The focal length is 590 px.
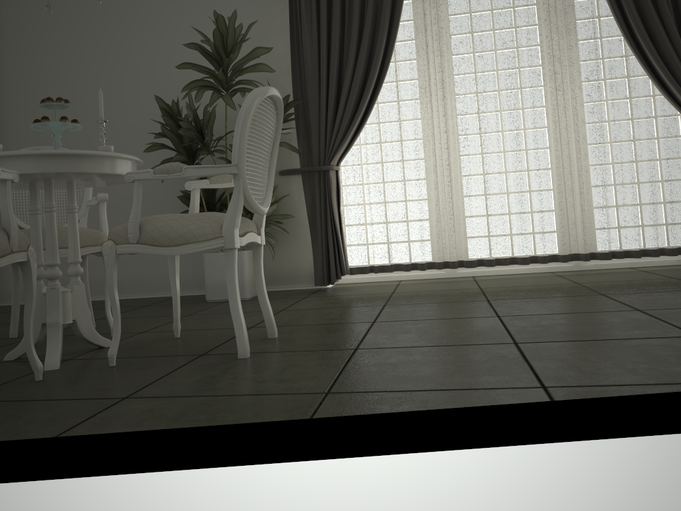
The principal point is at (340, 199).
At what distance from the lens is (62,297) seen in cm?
246

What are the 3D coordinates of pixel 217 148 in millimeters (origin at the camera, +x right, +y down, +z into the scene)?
(-1036, -430, 4933)

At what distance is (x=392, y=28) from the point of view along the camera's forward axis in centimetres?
449

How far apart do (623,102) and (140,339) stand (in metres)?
3.69

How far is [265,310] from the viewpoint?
2580 millimetres

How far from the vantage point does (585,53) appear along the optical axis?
440 centimetres

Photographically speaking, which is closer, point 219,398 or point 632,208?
point 219,398

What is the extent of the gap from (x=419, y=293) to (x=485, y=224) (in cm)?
93

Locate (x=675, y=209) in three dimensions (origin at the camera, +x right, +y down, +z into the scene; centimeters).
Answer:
(242, 7, 424)

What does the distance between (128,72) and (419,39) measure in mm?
2512

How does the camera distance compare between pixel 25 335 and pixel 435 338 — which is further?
pixel 435 338

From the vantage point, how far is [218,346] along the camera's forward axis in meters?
2.49

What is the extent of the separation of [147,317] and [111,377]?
1634mm

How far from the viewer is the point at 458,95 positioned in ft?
14.9

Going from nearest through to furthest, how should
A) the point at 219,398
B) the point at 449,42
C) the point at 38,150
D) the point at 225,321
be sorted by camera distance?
the point at 219,398 < the point at 38,150 < the point at 225,321 < the point at 449,42

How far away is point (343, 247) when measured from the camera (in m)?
4.46

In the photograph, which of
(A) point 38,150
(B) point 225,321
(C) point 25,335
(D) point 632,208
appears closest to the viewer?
(C) point 25,335

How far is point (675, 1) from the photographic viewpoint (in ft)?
13.9

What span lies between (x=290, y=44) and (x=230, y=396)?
11.3 ft

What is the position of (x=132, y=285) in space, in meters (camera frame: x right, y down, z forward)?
(-1.78, 0.73, 5.01)

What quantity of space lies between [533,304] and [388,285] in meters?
1.66

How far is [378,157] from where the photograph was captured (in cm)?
465

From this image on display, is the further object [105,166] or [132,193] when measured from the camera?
[132,193]
